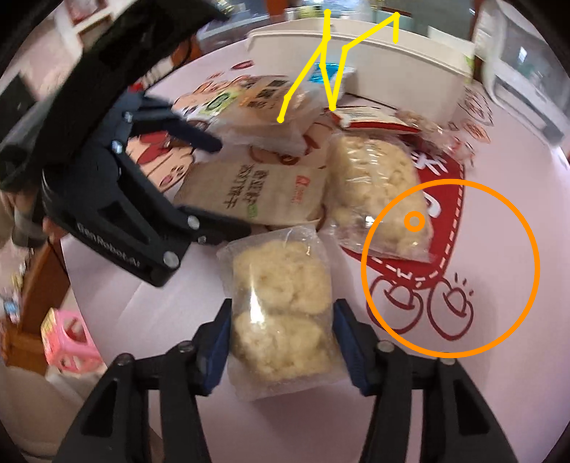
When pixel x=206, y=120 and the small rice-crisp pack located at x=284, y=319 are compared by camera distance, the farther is pixel x=206, y=120.
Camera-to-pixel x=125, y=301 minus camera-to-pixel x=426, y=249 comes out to 2.7 cm.
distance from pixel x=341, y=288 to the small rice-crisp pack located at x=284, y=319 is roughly 4.9 cm
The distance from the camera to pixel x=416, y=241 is 11.6 cm.
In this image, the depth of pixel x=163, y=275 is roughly 8.4 cm.
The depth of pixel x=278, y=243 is 12.0 cm.
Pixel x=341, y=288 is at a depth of 12.9 cm.
